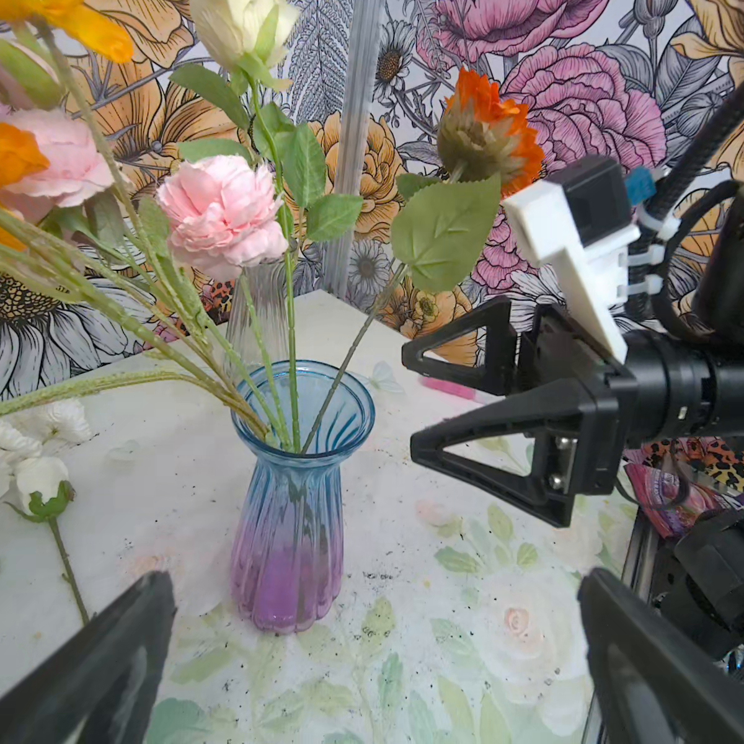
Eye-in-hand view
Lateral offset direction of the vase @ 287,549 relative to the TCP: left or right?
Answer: left
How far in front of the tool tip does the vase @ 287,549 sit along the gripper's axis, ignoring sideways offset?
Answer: 6.4 inches
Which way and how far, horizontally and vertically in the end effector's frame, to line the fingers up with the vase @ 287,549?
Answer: left 2.6 inches, down 6.9 inches
